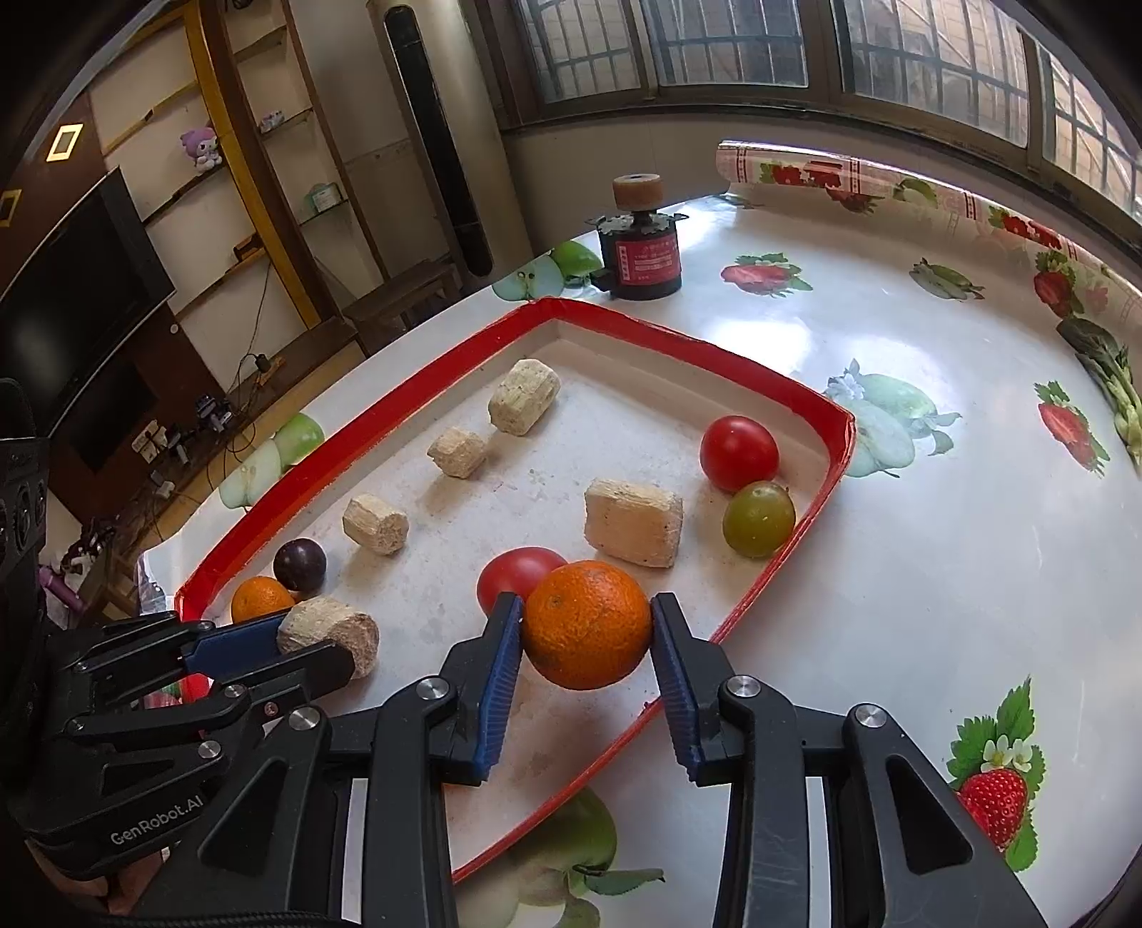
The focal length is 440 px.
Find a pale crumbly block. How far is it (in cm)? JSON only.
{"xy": [632, 523], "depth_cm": 14.9}
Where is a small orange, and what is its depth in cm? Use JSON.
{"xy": [259, 597], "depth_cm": 15.3}
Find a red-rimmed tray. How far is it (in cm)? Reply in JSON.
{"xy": [648, 385], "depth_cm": 23.0}
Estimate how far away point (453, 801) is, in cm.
11.9
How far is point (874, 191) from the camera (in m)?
0.279
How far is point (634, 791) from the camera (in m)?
0.115
